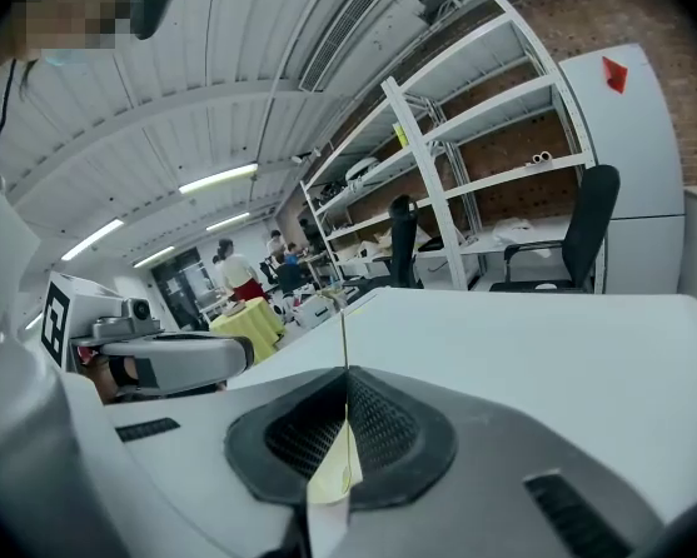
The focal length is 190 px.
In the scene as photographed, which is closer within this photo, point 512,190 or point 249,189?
point 512,190

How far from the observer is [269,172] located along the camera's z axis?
11.062ft

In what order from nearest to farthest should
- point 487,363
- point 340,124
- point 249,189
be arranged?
point 487,363 → point 340,124 → point 249,189

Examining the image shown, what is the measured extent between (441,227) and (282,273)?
316.5 centimetres

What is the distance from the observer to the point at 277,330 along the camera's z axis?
1777mm

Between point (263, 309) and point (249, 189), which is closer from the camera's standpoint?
point (263, 309)

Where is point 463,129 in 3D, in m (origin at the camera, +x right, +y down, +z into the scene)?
(0.824, -1.064, 1.003)

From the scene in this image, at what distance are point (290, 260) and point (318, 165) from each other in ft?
6.588

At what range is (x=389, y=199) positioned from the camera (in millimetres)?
2404

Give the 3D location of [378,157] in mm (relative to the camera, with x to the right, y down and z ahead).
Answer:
(389, -1579, 2166)

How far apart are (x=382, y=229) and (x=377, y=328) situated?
250.8cm

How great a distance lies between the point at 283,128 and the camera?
95.97 inches

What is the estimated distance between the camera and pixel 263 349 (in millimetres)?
1589

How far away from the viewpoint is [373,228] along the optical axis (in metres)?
2.883

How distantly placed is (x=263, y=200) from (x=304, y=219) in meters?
1.741

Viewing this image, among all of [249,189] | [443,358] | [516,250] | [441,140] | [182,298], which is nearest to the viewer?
[443,358]

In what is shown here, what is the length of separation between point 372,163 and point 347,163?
2.013 feet

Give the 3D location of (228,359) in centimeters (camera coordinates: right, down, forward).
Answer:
(-7.8, 5.3, 10.6)

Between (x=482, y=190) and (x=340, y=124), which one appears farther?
(x=340, y=124)

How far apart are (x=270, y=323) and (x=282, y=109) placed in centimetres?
279.1

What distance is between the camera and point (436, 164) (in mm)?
1642

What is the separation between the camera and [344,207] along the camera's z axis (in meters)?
3.170

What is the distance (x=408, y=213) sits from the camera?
122.0 cm
